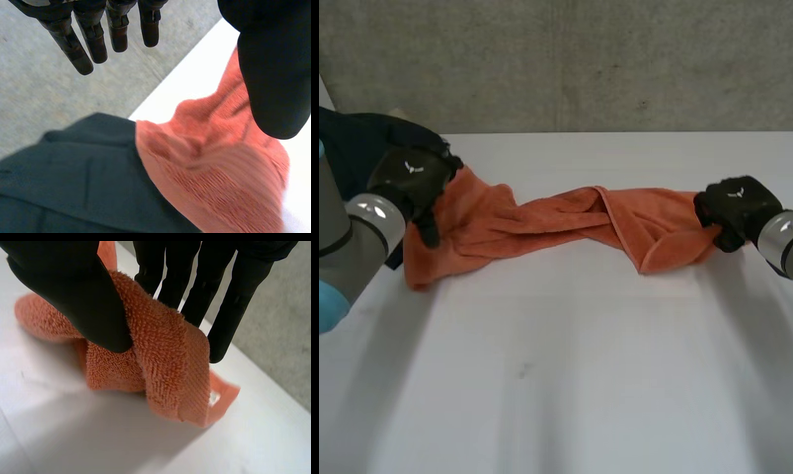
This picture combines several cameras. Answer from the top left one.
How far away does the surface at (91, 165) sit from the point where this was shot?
0.234 metres.
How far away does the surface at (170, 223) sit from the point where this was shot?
0.197 metres.
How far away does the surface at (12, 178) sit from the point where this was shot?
0.226 metres.
